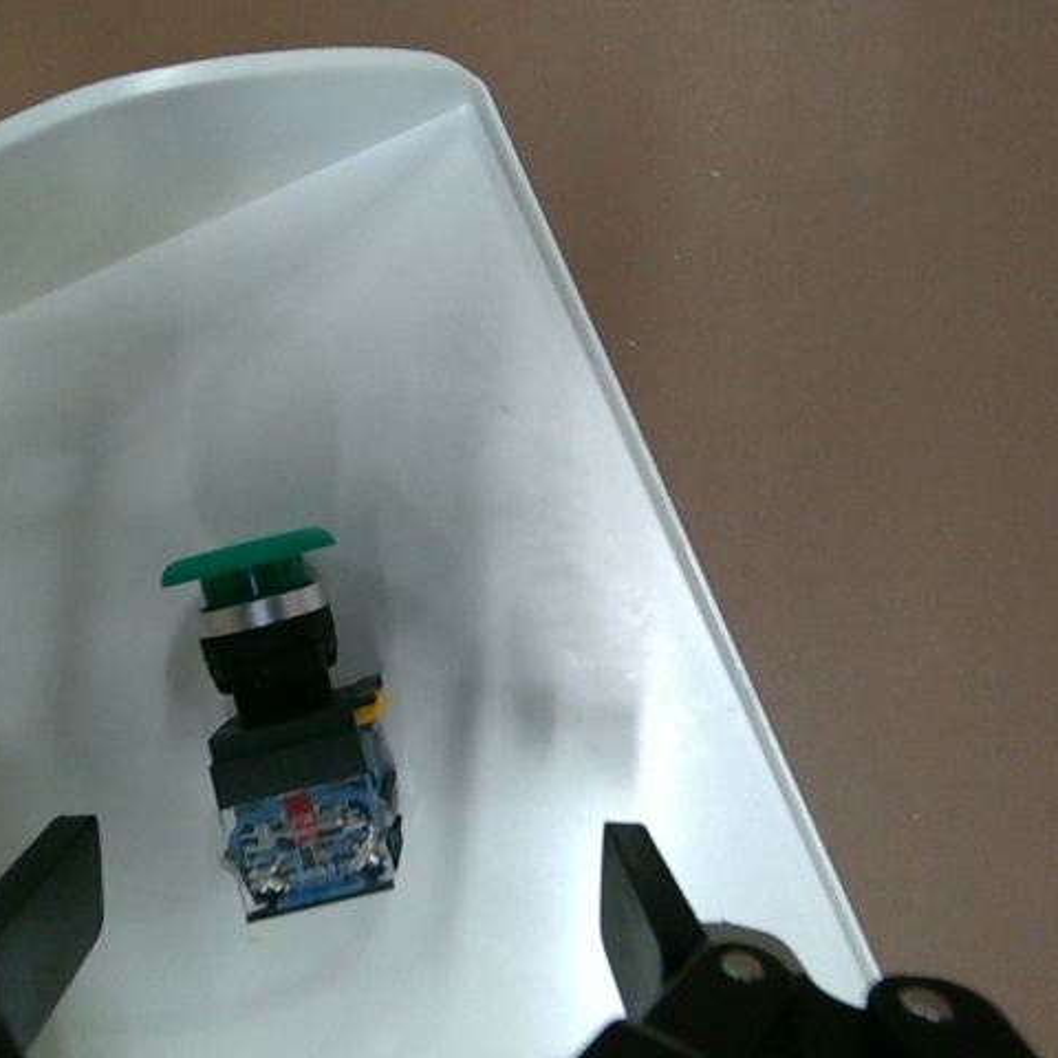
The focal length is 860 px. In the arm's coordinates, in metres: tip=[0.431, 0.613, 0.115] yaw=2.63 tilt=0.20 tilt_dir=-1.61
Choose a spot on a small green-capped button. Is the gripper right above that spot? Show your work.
Small green-capped button: at (285, 717)
Spot straight below the gripper: (369, 822)
Gap right in the picture: about -0.018 m
Gap up in the picture: about 0.022 m
Picture right, in the arm's axes = (cos(yaw), sin(yaw)) = (cos(2.63), sin(2.63)) = (-0.872, 0.490)
Picture up, in the arm's axes = (-sin(yaw), cos(yaw)) = (-0.490, -0.872)
Move = gap right * picture right + gap up * picture up = -0.018 * (-0.872, 0.490) + 0.022 * (-0.490, -0.872) = (0.005, -0.028) m
Target = tip + move = (0.431, 0.613) + (0.005, -0.028) = (0.436, 0.585) m
Length of the move = sqrt(0.005^2 + (-0.028)^2) = 0.028 m
Lined up (within 0.02 m)? 0.028 >= 0.02, so no
